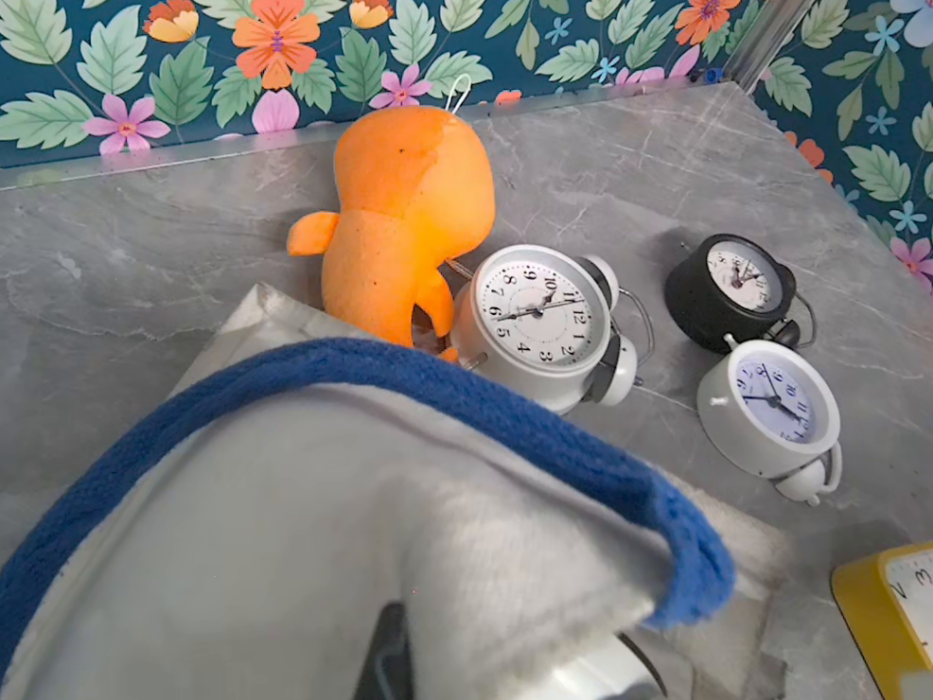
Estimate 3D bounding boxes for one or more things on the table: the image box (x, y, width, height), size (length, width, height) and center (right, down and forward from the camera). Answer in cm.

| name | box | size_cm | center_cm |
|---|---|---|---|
| orange plush toy | [288, 107, 207, 239] | [14.9, 12.2, 9.6] | [-5.4, -7.8, 44.5] |

